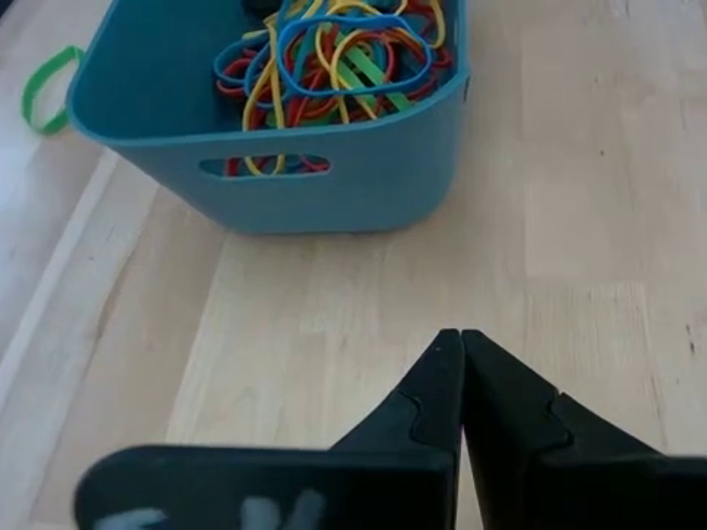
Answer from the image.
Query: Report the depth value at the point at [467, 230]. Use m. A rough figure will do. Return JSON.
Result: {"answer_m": 0.21}
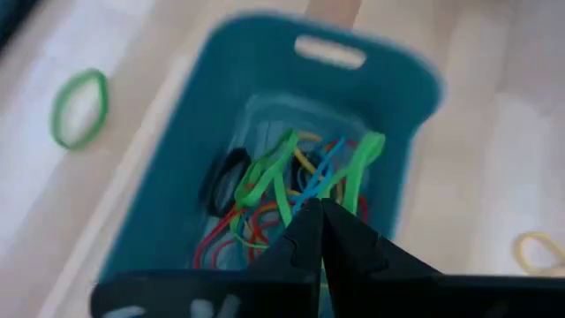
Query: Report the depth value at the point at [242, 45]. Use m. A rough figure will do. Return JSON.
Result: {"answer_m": 0.19}
